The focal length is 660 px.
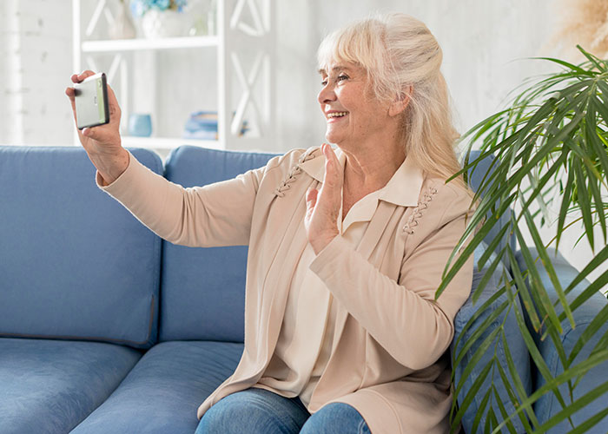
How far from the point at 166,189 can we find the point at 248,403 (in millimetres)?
492

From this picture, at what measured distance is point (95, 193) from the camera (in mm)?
1870

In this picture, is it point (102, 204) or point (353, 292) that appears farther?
point (102, 204)

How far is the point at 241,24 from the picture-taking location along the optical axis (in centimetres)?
306

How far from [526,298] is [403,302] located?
0.39 meters

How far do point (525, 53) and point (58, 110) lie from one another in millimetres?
2372

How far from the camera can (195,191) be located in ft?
4.96

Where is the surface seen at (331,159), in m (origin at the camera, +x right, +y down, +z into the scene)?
(0.05, -0.11, 1.27)

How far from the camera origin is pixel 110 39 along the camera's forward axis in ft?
10.7

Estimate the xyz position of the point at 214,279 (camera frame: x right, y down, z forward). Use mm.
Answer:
(-252, 178, 1859)

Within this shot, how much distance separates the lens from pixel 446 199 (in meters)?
1.36

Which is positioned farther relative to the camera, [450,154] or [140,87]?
[140,87]

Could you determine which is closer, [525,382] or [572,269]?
[525,382]

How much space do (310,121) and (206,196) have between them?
1682 mm

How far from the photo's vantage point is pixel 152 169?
188 centimetres

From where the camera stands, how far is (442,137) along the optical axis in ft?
4.86

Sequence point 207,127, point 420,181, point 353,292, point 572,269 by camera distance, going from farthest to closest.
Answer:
point 207,127 → point 572,269 → point 420,181 → point 353,292

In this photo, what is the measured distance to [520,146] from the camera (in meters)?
0.88

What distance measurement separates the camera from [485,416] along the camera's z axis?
1193mm

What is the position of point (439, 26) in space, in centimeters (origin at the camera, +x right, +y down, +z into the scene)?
(57, -80, 276)

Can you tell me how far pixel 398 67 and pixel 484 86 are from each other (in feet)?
4.42

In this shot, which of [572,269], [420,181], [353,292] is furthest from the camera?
[572,269]

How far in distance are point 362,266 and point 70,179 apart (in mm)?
1052
